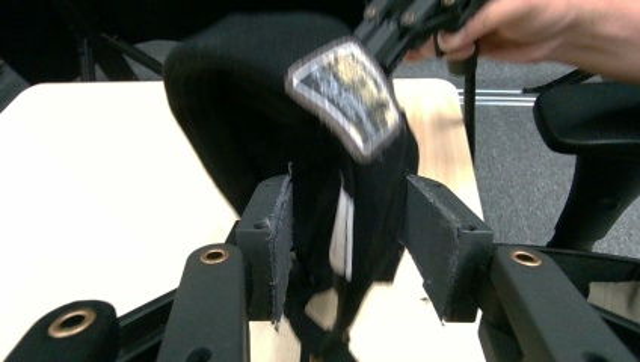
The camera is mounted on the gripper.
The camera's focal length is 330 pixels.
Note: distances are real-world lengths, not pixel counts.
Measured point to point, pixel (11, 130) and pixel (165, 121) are 207 millimeters apart.
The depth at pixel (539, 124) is 339 millimeters.
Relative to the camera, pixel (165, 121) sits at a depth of 401 millimeters.
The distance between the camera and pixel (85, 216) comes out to 328 millimeters.
